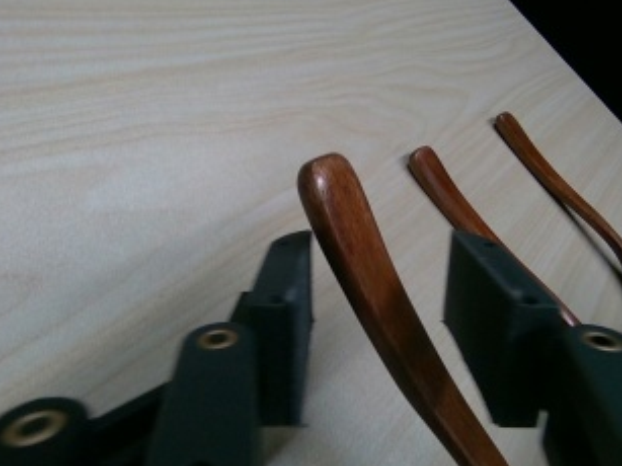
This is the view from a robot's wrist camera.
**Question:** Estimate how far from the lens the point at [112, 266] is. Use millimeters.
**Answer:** 115mm

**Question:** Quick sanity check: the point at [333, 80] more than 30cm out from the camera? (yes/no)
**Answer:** No

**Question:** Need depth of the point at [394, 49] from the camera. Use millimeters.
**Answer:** 246mm

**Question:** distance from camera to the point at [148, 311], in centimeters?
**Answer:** 11.3cm

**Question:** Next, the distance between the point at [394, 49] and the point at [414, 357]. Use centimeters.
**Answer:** 20.9cm

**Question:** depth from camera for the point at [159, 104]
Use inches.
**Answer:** 5.9in

